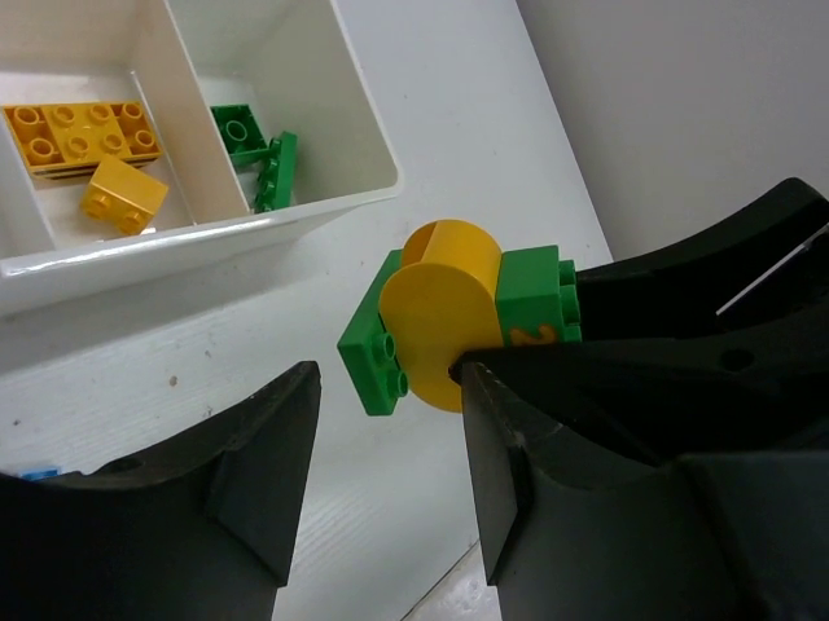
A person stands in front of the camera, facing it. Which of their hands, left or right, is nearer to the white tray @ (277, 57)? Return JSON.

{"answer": "right"}

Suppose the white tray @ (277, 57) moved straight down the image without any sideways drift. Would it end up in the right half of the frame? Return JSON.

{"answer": "no"}

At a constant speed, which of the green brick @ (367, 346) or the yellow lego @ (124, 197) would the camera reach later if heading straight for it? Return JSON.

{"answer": "the yellow lego"}

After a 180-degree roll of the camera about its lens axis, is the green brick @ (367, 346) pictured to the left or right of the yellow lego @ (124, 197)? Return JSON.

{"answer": "left"}

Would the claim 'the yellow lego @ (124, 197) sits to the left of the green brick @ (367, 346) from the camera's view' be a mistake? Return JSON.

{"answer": "no"}

